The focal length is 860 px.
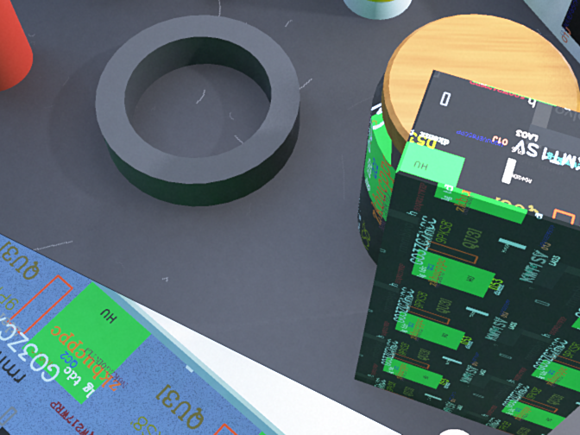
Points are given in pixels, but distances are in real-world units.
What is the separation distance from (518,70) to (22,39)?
272 mm

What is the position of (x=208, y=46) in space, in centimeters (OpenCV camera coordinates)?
(-4.4, -9.4, 47.3)

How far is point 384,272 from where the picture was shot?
0.289 metres

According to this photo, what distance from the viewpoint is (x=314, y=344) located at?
0.412 meters

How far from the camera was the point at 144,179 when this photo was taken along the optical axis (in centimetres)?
43.4

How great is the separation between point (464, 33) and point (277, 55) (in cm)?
13.7

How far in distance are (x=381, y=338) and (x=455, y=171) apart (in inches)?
5.07

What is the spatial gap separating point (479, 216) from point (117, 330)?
0.979 m

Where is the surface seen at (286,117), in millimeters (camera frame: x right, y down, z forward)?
(-2, -51, 442)

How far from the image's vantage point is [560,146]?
0.768 ft

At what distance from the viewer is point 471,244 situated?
25.1 centimetres

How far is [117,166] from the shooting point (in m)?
0.451

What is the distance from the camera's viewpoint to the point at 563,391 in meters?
0.324

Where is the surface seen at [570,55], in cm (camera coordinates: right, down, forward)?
(16.0, -9.2, 48.9)

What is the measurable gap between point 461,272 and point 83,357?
0.949 meters

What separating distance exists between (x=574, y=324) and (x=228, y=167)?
0.679 feet

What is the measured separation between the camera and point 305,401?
15.80 inches

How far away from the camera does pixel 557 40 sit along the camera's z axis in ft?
1.620
